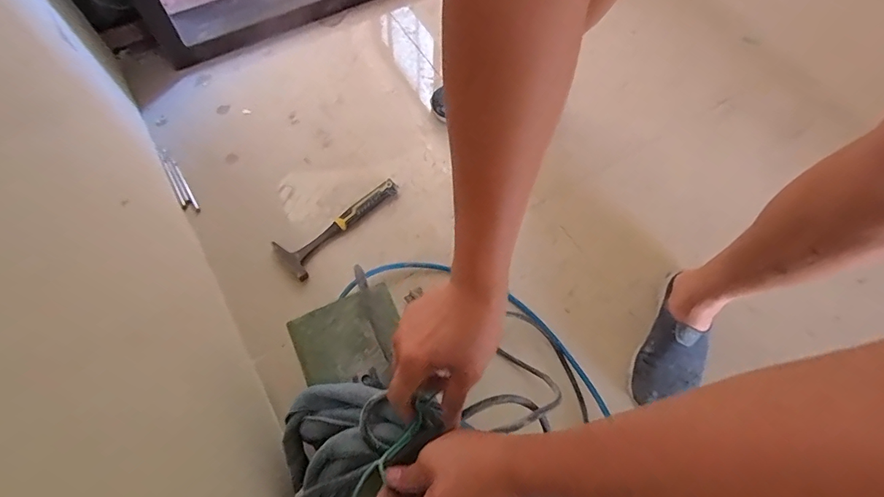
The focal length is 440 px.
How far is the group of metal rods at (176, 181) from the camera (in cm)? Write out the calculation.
Edge pixels: (160, 149), (195, 212)
Physical size parallel to the image plane ~ 14.7 cm
Size in pixels = sqrt((195 - 160)**2 + (212 - 149)**2) = 72 px
Depth = focal length * physical size / size in pixels = 440 * 14.7 / 72 = 89.8 cm
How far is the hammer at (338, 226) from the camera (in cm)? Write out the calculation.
Edge pixels: (276, 257), (397, 190)
Physical size parallel to the image plane ~ 27.1 cm
Size in pixels = sqrt((397 - 276)**2 + (257 - 190)**2) = 138 px
Depth = focal length * physical size / size in pixels = 440 * 27.1 / 138 = 86.4 cm
